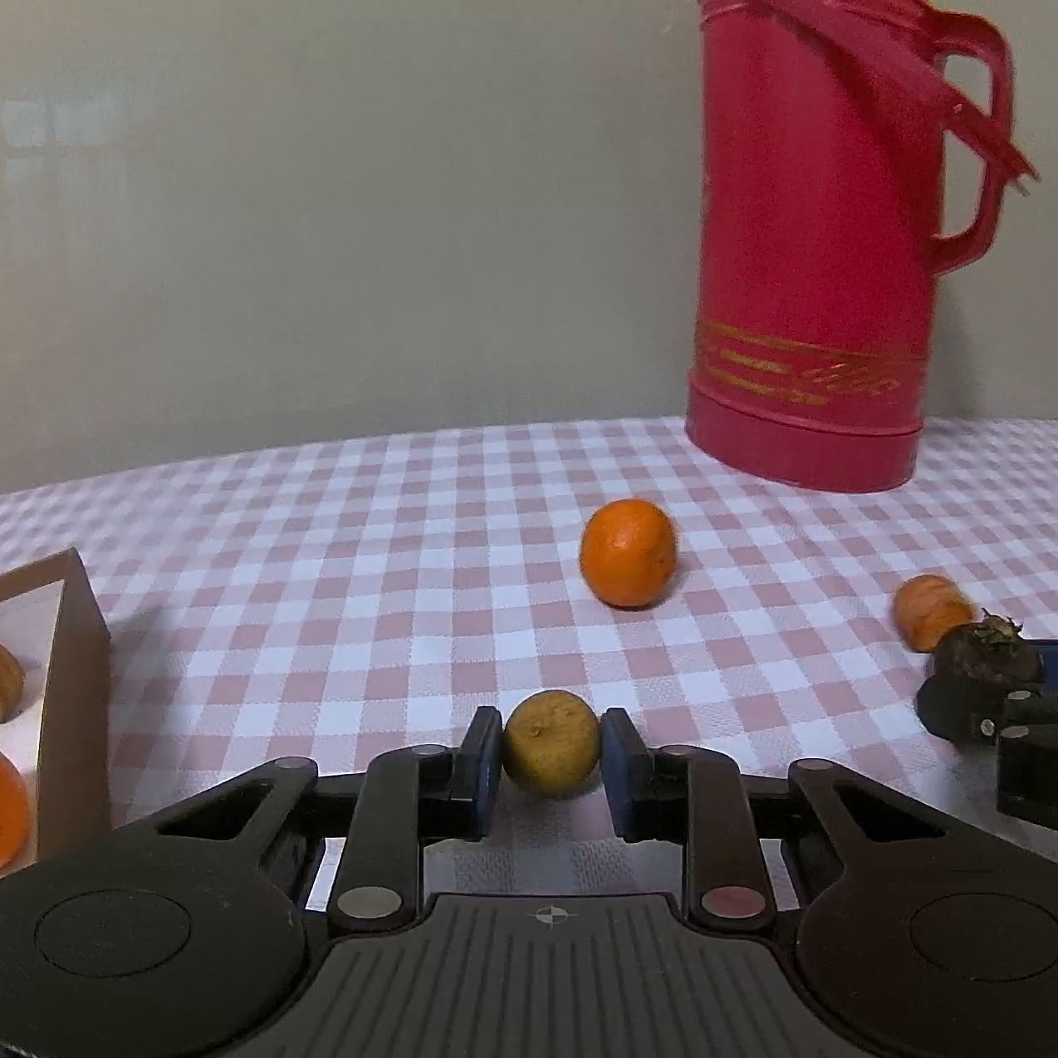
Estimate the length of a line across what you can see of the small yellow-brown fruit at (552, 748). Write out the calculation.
Real size ≈ 2.4 cm
Edges: (552, 689), (552, 798)
Apparent size = 798 − 689 = 109 px
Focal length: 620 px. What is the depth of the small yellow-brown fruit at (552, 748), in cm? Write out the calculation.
Depth = focal length × real size ÷ apparent size = 620 × 2.4 ÷ 109 = 13.7 cm
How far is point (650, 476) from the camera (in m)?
0.33
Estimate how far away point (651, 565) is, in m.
0.21
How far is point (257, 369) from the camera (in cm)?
38.4
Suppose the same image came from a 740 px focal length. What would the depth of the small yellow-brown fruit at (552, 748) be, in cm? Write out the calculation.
Depth = focal length × real size ÷ apparent size = 740 × 2.4 ÷ 109 = 16.3 cm
